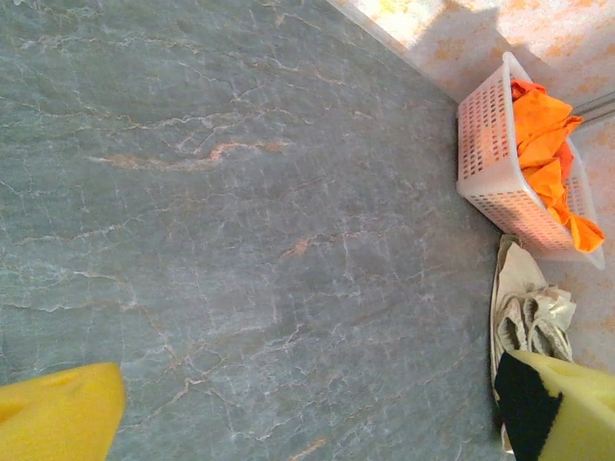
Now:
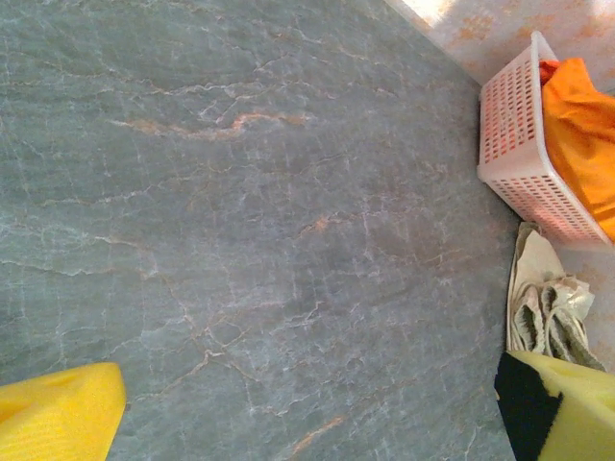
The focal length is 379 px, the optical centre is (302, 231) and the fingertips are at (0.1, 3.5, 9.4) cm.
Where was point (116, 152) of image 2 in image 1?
[94, 187]
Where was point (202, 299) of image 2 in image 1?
[181, 327]
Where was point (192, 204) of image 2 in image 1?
[171, 234]
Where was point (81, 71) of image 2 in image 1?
[59, 111]
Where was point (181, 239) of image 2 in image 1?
[160, 270]
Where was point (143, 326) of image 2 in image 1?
[122, 357]
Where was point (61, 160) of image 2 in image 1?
[39, 199]
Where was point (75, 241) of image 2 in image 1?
[54, 277]
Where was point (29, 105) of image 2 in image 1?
[7, 146]
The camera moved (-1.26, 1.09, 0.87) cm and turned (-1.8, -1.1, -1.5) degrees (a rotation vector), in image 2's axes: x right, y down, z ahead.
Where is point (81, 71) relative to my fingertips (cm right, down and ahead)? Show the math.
Match in image 1: (59, 111)
Lens distortion: small
With the camera's turn undone = (59, 111) rotated by (1.8, 1.1, 1.5) degrees = (70, 93)
Parallax in y = 93 - 71 = 22 px
Pixels from centre = 93 - 231 = -138 px
Depth = (focal length × move down - pixels from centre × move ahead) / parallax = (379 × 1.09 - (-138) × 0.87) / 22 = (413.11 - (-120.06)) / 22 = 533.17 / 22 = 24.2 cm
Right of the camera ≈ -14.3 cm
Down from the camera ≈ -10.3 cm
Offset = (right, down, depth) - fingertips = (-14.3, -10.3, 24.2) - (0.1, 3.5, 9.4) = (-14.4, -13.8, 14.8) cm
Between the fingers? no
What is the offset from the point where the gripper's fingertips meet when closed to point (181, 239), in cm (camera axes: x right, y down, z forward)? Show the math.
Match in image 1: (160, 270)
Lens distortion: small
With the camera's turn undone = (160, 270) rotated by (1.8, 1.1, 1.5) degrees = (168, 254)
Parallax in y = 254 - 239 = 15 px
Pixels from centre = 254 - 231 = 23 px
Depth = (focal length × move down - pixels from centre × move ahead) / parallax = (379 × 1.09 - 23 × 0.87) / 15 = (413.11 - 20.01) / 15 = 393.1 / 15 = 26.2 cm
Right of the camera = (x - centre x) × depth / focal length = (181 - 302) × 26.2 / 379 = -8.4 cm
Down from the camera = (y - centre y) × depth / focal length = (239 - 231) × 26.2 / 379 = 0.6 cm
Offset = (right, down, depth) - fingertips = (-8.4, 0.6, 26.2) - (0.1, 3.5, 9.4) = (-8.5, -2.9, 16.8) cm
Between the fingers? no
